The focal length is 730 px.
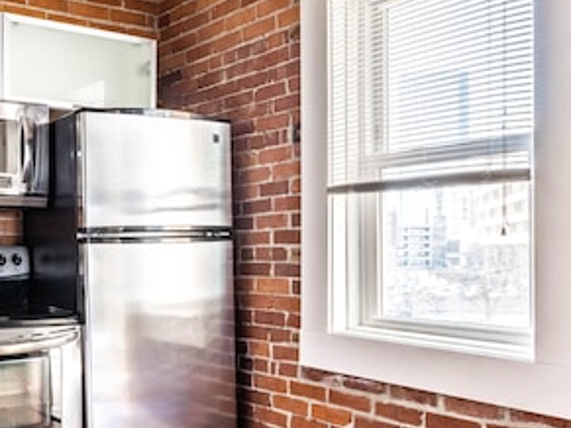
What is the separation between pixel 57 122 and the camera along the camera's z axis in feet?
9.46

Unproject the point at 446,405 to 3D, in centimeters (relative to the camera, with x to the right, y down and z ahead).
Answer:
(49, 60, 238)

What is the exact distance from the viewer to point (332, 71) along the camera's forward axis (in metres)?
2.80

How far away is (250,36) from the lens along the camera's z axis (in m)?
3.16

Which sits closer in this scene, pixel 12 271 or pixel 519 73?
pixel 519 73

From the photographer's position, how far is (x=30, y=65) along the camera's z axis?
2923 mm

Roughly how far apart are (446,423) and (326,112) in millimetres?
1159

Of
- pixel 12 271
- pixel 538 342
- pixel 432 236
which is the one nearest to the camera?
pixel 538 342

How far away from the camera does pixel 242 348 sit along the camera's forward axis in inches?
123

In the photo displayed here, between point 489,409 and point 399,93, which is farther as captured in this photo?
point 399,93

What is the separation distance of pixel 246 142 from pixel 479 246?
114 cm

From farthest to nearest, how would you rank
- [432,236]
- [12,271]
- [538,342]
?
[12,271] > [432,236] > [538,342]

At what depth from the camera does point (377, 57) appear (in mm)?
2737

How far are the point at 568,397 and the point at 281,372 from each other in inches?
45.7

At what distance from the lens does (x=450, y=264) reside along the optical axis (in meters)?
2.49

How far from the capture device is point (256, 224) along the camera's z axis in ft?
10.1

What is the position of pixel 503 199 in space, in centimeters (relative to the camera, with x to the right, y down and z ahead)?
(63, -4, 233)

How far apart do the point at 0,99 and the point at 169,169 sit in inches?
28.5

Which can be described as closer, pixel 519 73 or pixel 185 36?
pixel 519 73

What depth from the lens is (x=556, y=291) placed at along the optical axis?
6.92 ft

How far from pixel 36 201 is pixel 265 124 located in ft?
3.25

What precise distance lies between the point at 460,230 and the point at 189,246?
103cm

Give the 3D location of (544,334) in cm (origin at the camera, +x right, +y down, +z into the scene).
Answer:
(68, 33, 212)
